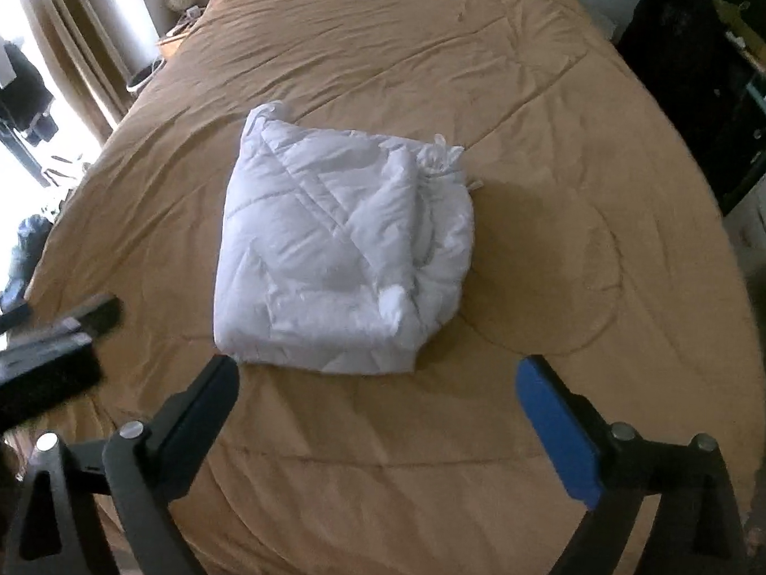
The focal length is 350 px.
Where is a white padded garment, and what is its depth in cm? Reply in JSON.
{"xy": [335, 249], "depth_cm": 36.4}
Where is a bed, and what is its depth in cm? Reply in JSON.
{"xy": [493, 57], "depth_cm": 69.9}
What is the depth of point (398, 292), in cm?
34.0
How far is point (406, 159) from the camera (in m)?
0.41
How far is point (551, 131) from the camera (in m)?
0.56
